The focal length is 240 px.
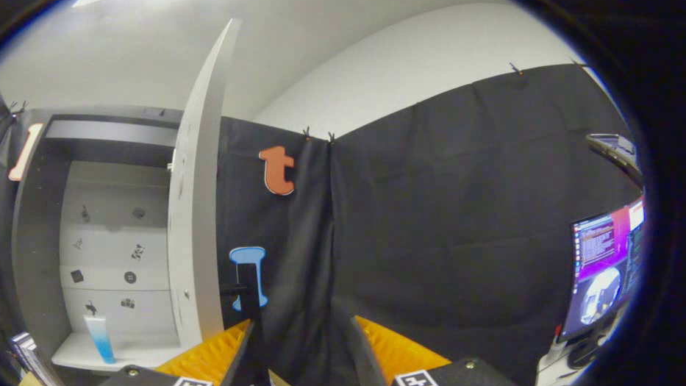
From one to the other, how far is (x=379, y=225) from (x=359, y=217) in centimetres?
12.4

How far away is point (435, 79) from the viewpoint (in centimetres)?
115.3

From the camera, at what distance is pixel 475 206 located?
79.0 cm

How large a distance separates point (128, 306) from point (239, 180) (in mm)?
759

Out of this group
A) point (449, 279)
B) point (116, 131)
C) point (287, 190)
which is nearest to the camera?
point (116, 131)

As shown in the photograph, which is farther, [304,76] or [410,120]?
[304,76]

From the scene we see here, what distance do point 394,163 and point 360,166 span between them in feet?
0.636

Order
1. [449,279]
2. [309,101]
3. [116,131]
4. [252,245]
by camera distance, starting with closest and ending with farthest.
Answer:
[116,131]
[449,279]
[252,245]
[309,101]

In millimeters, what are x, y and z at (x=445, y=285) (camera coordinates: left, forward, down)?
(-389, 760, 360)

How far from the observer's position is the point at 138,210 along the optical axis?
1.769 ft

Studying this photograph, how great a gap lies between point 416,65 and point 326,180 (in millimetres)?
1020

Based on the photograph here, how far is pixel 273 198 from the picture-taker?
110.3cm

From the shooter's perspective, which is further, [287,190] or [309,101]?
[309,101]

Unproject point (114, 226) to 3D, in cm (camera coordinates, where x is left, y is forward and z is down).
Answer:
(65.5, 46.1, 8.0)

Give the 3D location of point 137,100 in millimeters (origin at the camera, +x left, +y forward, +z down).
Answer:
(1843, 1508, -1147)

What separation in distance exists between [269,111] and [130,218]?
209.0cm

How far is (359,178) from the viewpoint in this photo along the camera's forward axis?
1.186 metres

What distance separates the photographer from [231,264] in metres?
0.864

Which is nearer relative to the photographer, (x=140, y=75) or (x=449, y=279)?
(x=449, y=279)

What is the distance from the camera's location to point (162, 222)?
0.589 meters

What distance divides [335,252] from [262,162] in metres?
0.624

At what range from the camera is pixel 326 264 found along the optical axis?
44.39 inches

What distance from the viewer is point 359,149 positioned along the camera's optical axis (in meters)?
1.247
